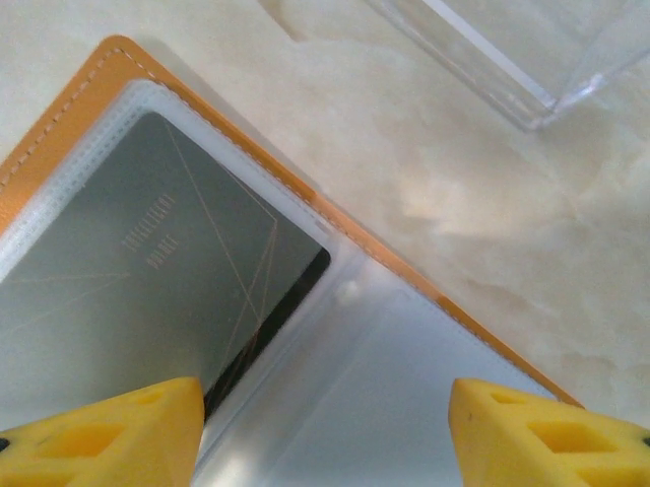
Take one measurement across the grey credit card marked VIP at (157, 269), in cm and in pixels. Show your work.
True size ≈ 5.4 cm
Edge pixels: (80, 364), (234, 177)
Apparent size = sqrt((234 - 80)^2 + (364 - 177)^2) = 242 px
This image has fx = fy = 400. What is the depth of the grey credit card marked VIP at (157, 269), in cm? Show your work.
Distance = focal length * true size / apparent size = 400 * 5.4 / 242 = 8.9 cm
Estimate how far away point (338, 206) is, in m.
0.106
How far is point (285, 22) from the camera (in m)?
0.103
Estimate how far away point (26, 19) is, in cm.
9.3
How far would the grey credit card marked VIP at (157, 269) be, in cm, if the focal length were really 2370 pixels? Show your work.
Distance = focal length * true size / apparent size = 2370 * 5.4 / 242 = 52.9 cm
